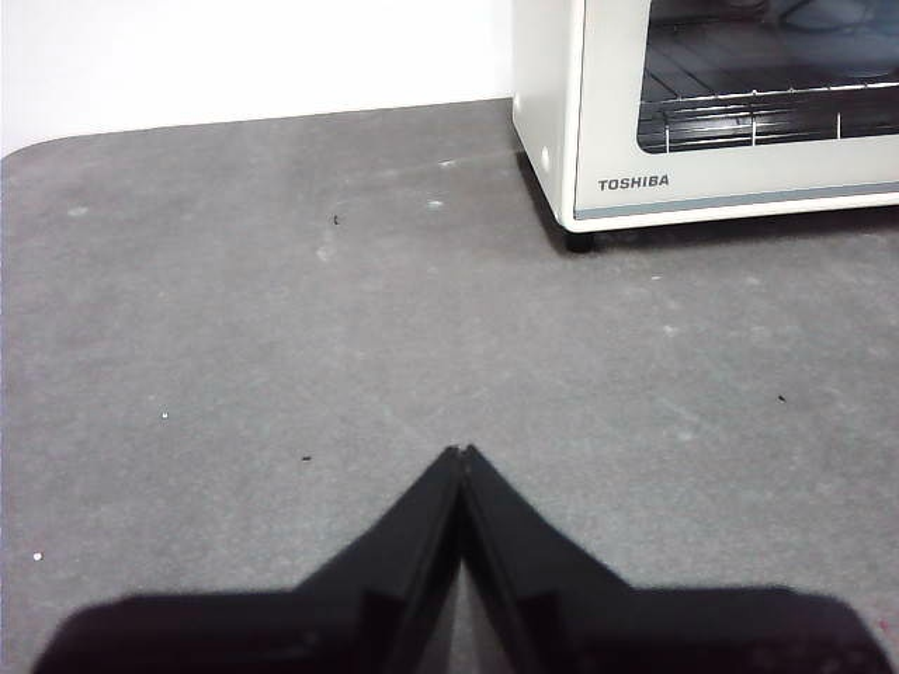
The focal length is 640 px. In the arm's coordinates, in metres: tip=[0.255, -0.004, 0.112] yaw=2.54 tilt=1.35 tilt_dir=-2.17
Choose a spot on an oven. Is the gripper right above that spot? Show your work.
Oven: pixel (703, 106)
Spot straight below the gripper: below the image
Offset right in the image ~ 0.136 m
Offset up in the image ~ 0.270 m
Image right, in the arm's axes = (cos(yaw), sin(yaw)) = (cos(2.54), sin(2.54)) = (-0.824, 0.566)
Image up, in the arm's axes = (-sin(yaw), cos(yaw)) = (-0.566, -0.824)
Move = offset right * image right + offset up * image up = 0.136 * (-0.824, 0.566) + 0.270 * (-0.566, -0.824) = (-0.265, -0.146) m
Target = tip + move = (0.255, -0.004) + (-0.265, -0.146) = (-0.010, -0.150) m
Length of the move = sqrt((-0.265)**2 + (-0.146)**2) = 0.303 m
Lined up (within 0.02 m)? 0.303 >= 0.02, so no
